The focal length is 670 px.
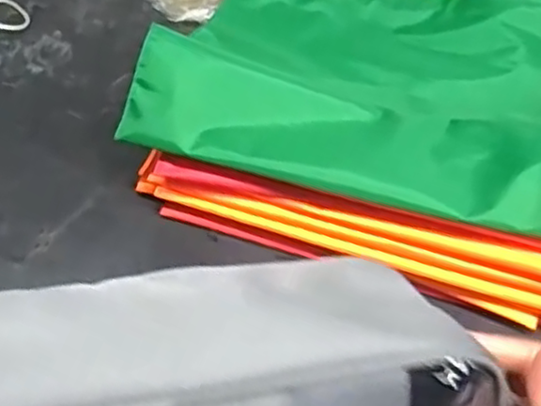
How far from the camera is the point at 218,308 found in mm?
264

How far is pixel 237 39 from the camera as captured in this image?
756mm

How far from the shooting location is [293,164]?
577 millimetres

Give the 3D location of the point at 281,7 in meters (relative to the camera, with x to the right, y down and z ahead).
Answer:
(0.006, -0.221, 0.786)

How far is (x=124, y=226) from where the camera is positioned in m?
0.643

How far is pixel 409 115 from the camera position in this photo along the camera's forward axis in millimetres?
612

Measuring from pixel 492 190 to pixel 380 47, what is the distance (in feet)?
0.891

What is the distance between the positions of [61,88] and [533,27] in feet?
1.668

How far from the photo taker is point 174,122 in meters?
0.585

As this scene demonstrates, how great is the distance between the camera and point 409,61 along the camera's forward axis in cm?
74.5

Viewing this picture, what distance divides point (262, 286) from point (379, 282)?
6.0 cm

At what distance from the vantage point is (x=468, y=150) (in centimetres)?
57.2

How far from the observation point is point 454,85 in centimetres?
72.0

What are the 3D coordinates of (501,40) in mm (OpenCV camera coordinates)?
(224, -160, 721)

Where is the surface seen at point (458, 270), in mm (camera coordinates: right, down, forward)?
(151, 58, 580)
